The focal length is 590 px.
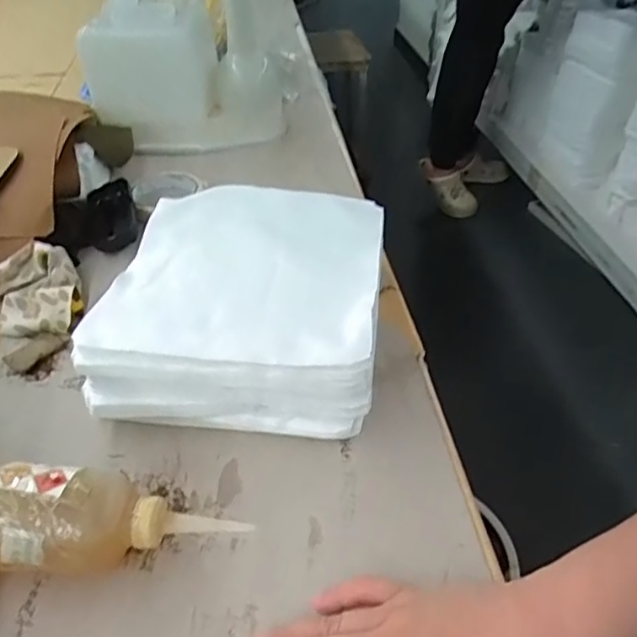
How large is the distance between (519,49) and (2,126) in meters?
1.979

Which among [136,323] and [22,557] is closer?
[22,557]

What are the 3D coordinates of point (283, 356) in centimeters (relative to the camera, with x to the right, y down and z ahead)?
(-2.4, 2.6, 39.9)

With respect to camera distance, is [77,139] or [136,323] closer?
[136,323]

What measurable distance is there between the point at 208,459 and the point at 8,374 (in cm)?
20.4

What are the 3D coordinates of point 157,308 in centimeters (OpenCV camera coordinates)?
(-12.3, -0.7, 45.2)

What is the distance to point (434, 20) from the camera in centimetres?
246.5

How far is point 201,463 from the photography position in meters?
0.432

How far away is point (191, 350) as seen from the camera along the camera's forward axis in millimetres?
410

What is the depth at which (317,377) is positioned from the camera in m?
0.399

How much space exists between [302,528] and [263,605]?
53 mm

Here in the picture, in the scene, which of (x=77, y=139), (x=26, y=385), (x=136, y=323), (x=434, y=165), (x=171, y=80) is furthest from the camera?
(x=434, y=165)

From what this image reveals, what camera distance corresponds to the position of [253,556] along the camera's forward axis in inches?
14.67

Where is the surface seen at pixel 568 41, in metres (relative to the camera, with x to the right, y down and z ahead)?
(0.783, -0.868, 1.843)

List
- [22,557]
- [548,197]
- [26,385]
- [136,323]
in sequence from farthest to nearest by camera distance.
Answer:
[548,197] > [26,385] > [136,323] > [22,557]

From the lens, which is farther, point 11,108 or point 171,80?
point 171,80

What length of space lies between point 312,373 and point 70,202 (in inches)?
15.49

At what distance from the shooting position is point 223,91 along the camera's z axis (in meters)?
0.783

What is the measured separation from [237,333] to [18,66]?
5.707 ft

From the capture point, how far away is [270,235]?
1.680ft

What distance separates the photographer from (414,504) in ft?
1.322

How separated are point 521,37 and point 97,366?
2.141 meters

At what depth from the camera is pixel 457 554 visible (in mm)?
377
